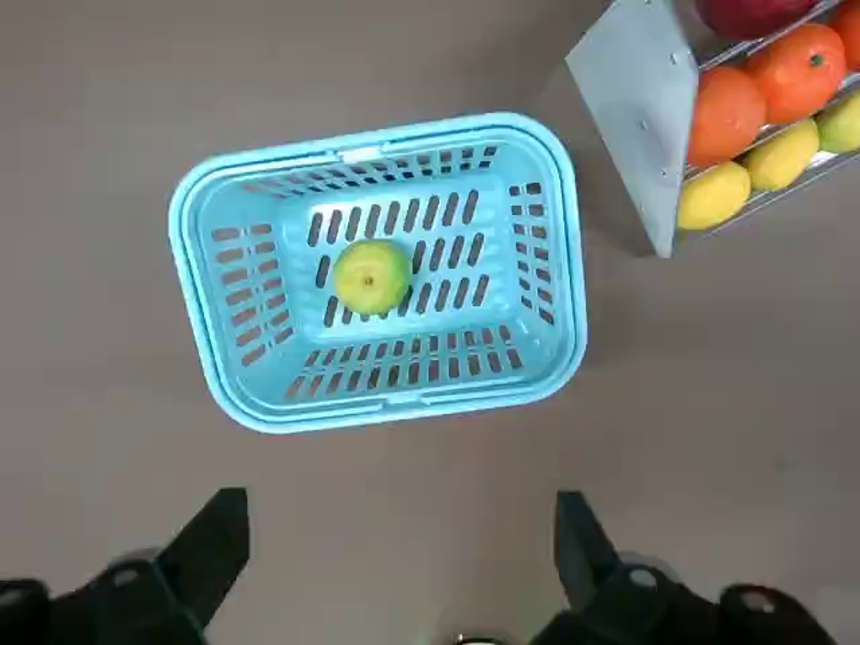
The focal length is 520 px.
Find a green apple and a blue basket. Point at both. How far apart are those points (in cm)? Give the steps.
Green apple: at (371, 272), depth ≈ 52.8 cm
Blue basket: at (473, 194), depth ≈ 57.3 cm
Difference in the image plane ≈ 14.0 cm
Depth difference = 57.3 - 52.8 = 4.5 cm
Straight-line distance = sqrt(difference in the image plane^2 + depth difference^2) = sqrt(14.0^2 + 4.5^2) = 14.7 cm
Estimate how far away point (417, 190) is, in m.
0.574
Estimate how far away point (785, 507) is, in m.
0.659
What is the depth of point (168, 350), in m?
0.619
